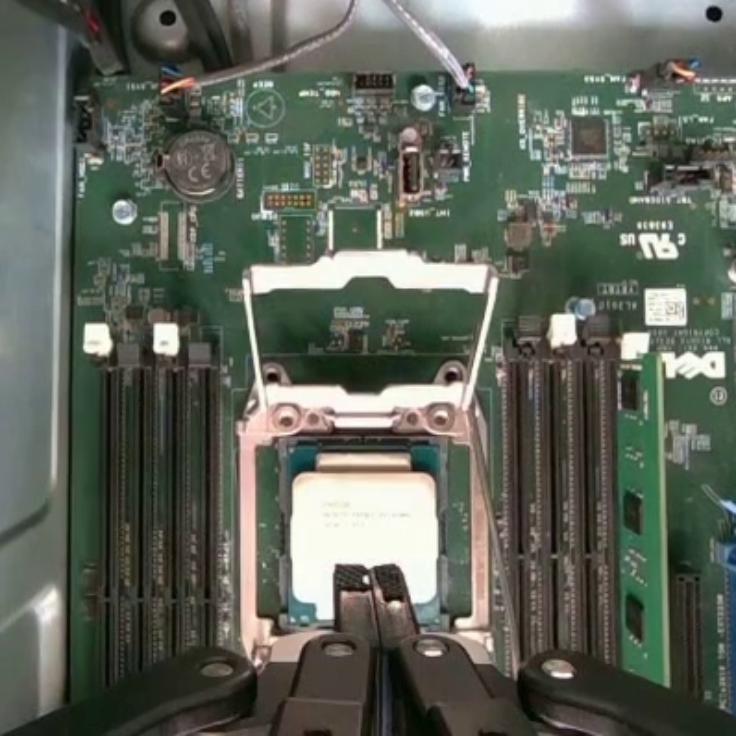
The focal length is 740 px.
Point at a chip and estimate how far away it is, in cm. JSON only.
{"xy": [363, 522], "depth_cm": 21.6}
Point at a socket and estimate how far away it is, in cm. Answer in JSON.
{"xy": [272, 537], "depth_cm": 22.5}
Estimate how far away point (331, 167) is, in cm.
23.1
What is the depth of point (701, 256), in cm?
22.8
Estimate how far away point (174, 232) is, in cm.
23.1
